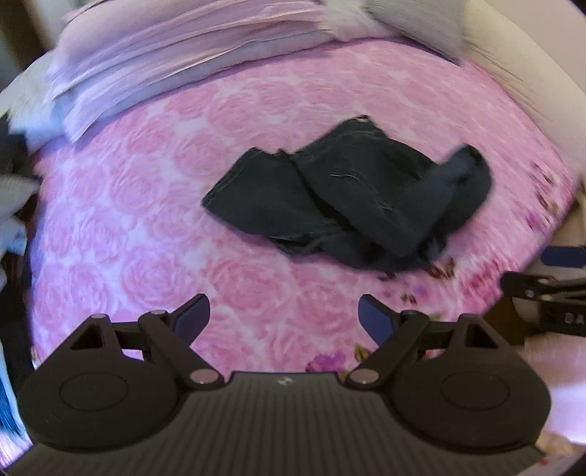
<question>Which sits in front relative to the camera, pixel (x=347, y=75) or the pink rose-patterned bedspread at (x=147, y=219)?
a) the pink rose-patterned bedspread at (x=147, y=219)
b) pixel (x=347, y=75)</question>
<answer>a</answer>
